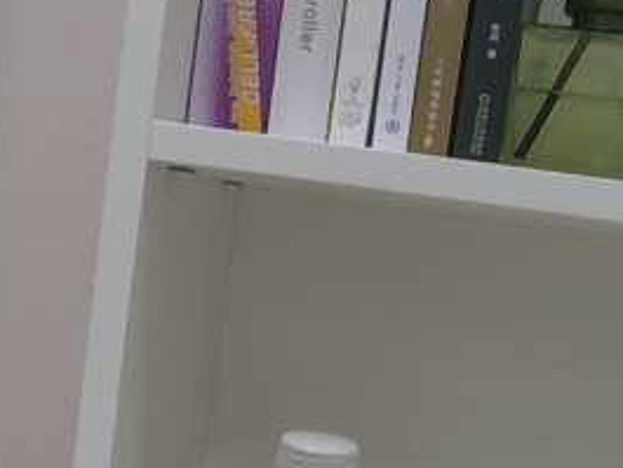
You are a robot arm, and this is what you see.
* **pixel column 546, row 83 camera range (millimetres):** 514
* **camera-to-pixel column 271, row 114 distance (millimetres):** 474
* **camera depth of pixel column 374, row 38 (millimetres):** 463
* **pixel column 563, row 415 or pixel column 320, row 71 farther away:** pixel column 563, row 415
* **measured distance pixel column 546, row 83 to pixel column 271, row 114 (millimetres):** 155
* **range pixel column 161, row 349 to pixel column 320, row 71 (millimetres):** 167
